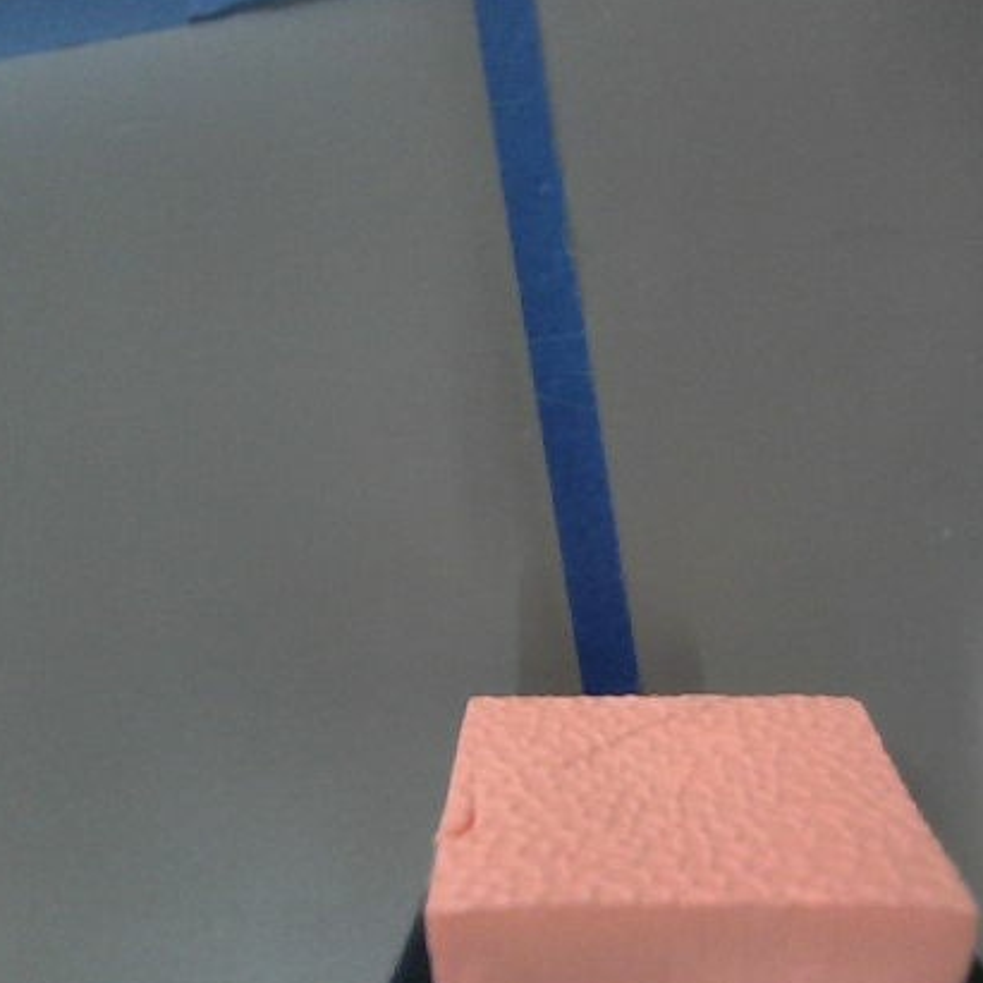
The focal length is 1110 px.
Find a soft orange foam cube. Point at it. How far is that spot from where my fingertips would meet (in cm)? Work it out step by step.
Where the fingertips would meet: at (668, 925), depth ≈ 16.0 cm
Soft orange foam cube: at (701, 893), depth ≈ 11.7 cm
Forward = object depth - fingertip depth = 11.7 - 16.0 = -4.3 cm
Right of the fingertips ≈ 0.0 cm
Down from the fingertips ≈ -1.9 cm
Straight-line distance = √(forward² + right² + down²) = √((-4.3)² + 0.0² + (-1.9)²) = 4.7 cm
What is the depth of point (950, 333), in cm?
18.2
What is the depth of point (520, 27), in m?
0.18
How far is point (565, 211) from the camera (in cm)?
18.0
